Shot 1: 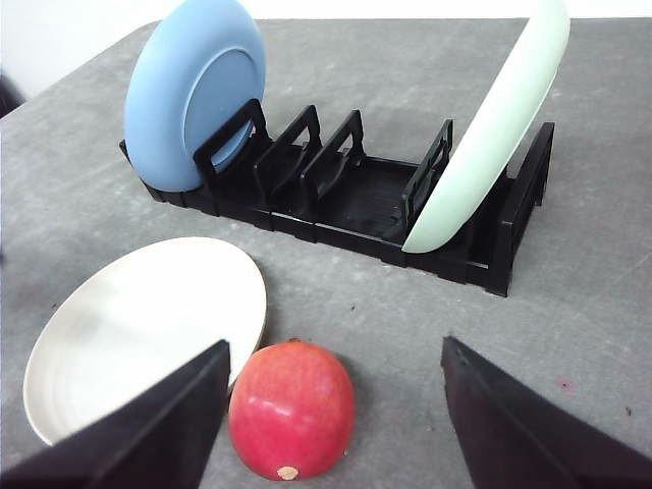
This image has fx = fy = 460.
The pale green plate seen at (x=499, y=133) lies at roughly 24.8 cm from the camera.
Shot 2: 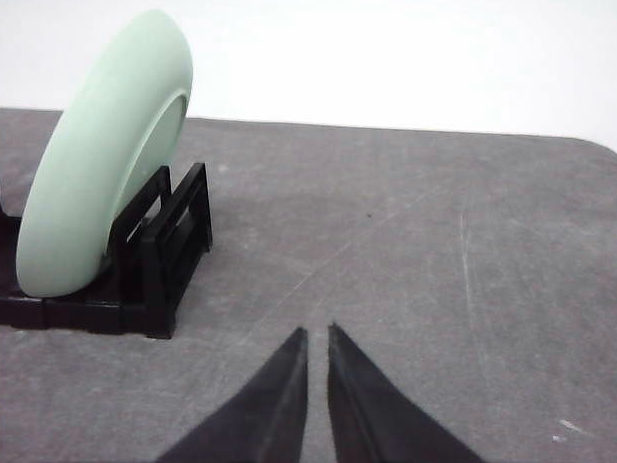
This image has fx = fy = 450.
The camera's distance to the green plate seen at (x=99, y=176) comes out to 22.9 cm.
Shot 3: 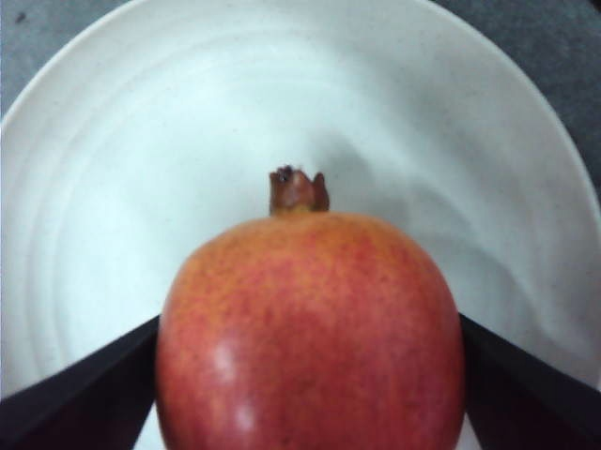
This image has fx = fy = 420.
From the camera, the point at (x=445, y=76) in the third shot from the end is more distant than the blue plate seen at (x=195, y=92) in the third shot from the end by 18.1 cm.
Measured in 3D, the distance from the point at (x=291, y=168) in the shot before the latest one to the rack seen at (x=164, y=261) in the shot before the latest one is 29.2 cm.
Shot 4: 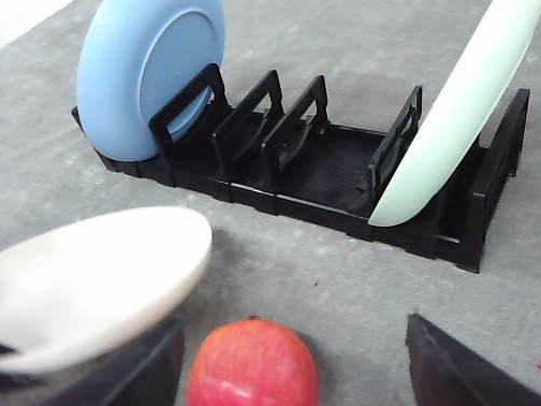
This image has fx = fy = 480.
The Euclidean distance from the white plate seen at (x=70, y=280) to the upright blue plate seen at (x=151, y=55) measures 19.4 cm.
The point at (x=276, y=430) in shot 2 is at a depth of 7.6 cm.
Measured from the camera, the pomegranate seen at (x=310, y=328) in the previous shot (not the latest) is 8.0 cm away.
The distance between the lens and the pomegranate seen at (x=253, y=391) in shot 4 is 25.1 cm.
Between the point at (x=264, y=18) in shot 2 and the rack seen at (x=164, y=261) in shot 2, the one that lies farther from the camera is the point at (x=264, y=18) in shot 2.
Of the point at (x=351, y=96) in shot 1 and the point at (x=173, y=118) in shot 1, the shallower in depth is the point at (x=173, y=118) in shot 1.
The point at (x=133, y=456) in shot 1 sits 7.5 cm from the camera.
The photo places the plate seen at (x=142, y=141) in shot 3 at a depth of 15.8 cm.
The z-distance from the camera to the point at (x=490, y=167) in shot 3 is 13.6 cm.
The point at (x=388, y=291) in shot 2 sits 35.6 cm from the camera.
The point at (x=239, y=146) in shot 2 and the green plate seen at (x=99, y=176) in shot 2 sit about 38.9 cm from each other.
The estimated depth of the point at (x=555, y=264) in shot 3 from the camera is 12.8 cm.
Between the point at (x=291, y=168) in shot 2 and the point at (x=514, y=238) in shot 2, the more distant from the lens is the point at (x=291, y=168) in shot 2.
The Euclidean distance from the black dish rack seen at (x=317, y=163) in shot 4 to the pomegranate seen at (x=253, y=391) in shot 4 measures 25.3 cm.
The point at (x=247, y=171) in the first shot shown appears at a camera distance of 51.4 cm.
